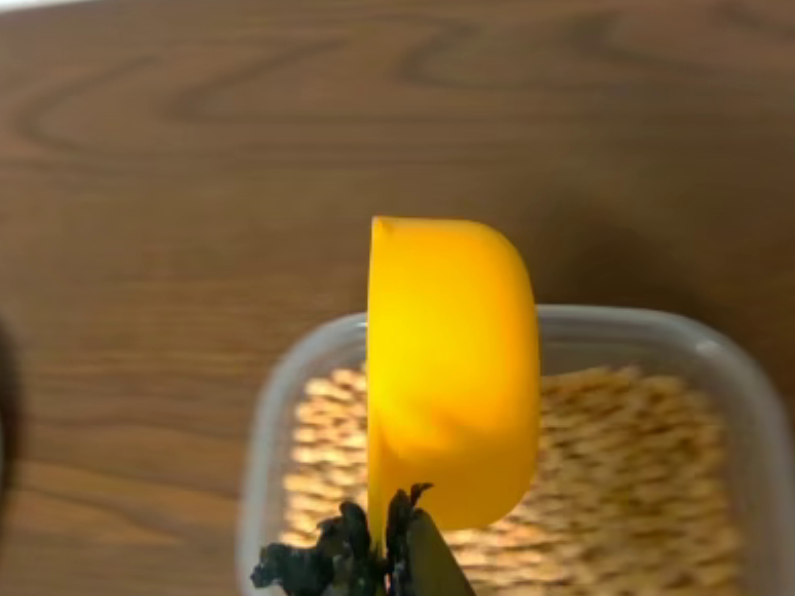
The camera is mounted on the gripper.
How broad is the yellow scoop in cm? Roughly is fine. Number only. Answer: 3
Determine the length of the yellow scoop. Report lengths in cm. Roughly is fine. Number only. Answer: 6
